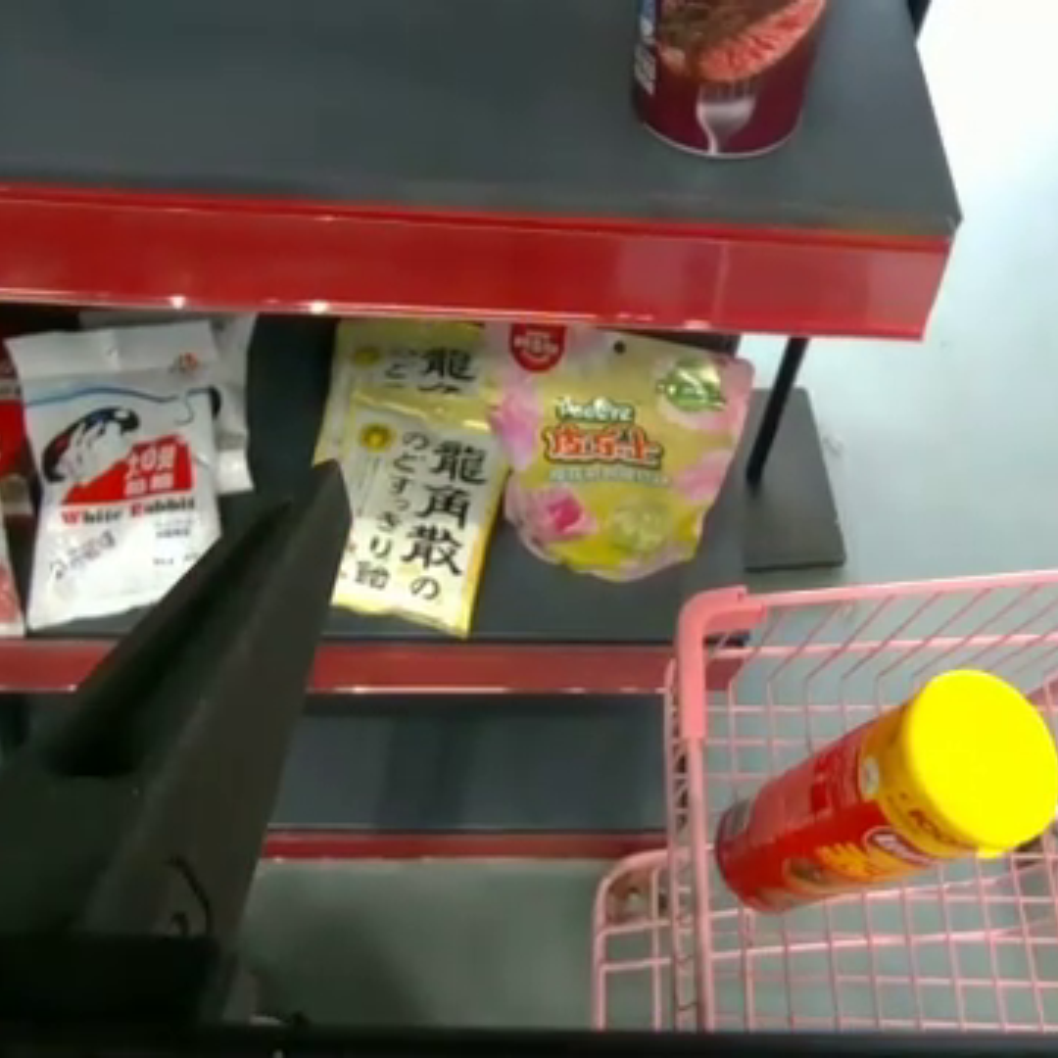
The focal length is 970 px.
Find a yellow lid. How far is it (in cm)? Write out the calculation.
Location: (974, 739)
Edges: (917, 695), (1046, 824)
Size in pixels = sqrt((1046 - 917)^2 + (824 - 695)^2) = 182 px
Real size: about 6.6 cm
Depth = focal length * real size / size in pixels = 970 * 6.6 / 182 = 35.2 cm
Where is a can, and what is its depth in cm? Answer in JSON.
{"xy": [927, 792], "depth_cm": 36.2}
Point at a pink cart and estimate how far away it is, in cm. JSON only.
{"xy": [1012, 971], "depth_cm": 111.6}
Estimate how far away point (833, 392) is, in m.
1.561
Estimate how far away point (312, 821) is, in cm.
102.8
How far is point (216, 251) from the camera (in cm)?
33.3
